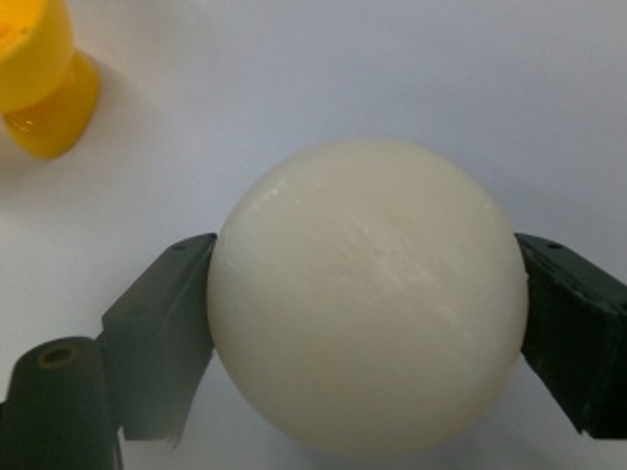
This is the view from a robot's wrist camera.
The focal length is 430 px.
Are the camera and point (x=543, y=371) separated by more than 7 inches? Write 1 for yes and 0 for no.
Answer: 0
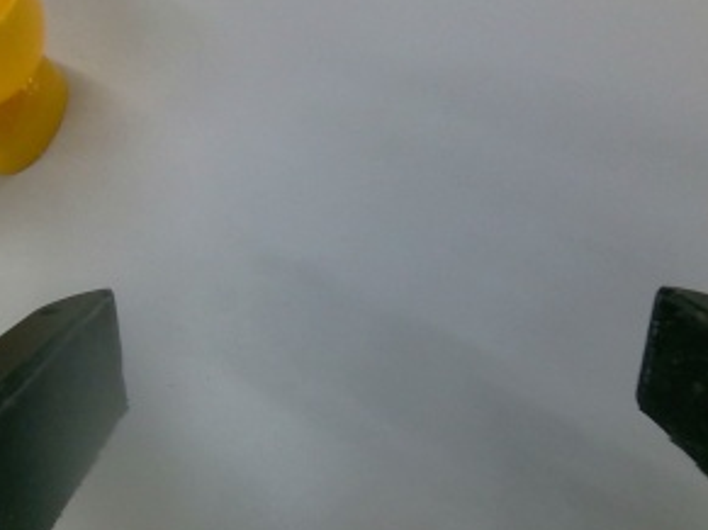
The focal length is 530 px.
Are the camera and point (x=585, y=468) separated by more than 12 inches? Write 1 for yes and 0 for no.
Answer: 0
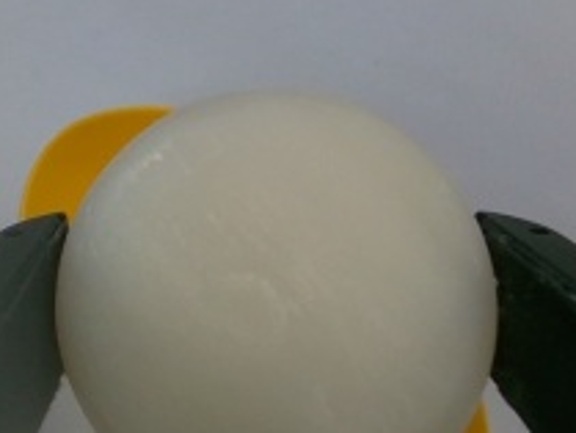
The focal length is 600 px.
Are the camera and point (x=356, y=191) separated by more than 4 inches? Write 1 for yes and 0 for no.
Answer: 0
